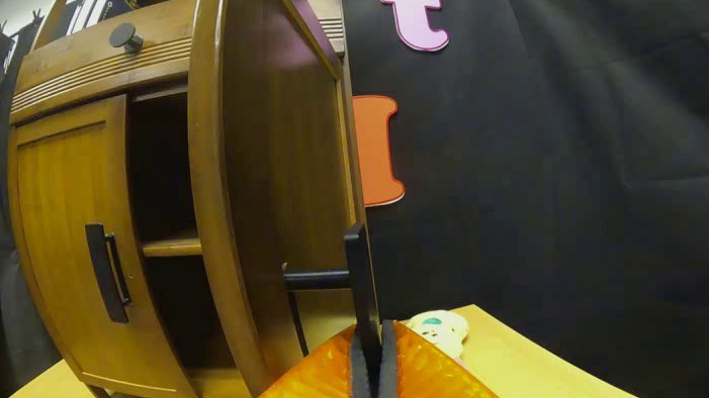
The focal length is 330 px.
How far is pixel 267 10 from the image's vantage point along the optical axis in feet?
0.490

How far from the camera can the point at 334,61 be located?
0.984ft

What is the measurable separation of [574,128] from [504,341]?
66.2 cm

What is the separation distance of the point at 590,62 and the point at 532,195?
47.3cm

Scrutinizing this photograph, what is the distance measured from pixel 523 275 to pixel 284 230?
2.714ft

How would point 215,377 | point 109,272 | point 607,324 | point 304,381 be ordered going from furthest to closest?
1. point 607,324
2. point 215,377
3. point 109,272
4. point 304,381

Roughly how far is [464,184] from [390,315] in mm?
407

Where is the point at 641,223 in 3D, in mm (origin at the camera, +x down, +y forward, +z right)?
(80, 568, 712)

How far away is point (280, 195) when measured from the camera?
0.165 m

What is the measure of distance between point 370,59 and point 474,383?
2.556ft

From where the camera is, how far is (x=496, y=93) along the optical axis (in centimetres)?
77.2

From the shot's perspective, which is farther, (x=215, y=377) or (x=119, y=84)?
(x=215, y=377)

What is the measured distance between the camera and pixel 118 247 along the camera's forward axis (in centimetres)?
29.5

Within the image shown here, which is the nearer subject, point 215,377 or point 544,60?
point 215,377

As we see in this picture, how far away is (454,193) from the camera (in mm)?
755

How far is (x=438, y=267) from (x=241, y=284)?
0.699m

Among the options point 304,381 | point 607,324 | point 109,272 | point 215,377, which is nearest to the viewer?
point 304,381

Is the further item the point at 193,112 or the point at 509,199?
the point at 509,199

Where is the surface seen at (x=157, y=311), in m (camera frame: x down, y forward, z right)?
(0.152, 0.310, -0.233)

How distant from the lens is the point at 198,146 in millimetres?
109

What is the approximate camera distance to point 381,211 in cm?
73.0

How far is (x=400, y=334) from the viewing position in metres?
0.124

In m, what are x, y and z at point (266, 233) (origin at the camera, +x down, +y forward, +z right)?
(0.018, 0.144, -0.040)
